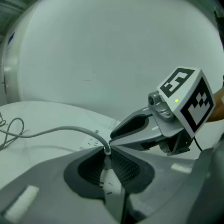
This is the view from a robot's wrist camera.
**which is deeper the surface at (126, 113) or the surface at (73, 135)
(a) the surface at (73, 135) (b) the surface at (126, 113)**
b

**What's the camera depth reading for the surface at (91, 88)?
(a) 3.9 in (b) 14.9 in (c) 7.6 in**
b

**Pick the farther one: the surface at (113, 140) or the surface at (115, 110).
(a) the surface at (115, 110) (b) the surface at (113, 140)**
a

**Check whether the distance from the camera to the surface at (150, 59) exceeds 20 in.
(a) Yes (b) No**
b

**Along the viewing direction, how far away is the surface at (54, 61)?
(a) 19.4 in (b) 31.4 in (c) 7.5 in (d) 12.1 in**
d

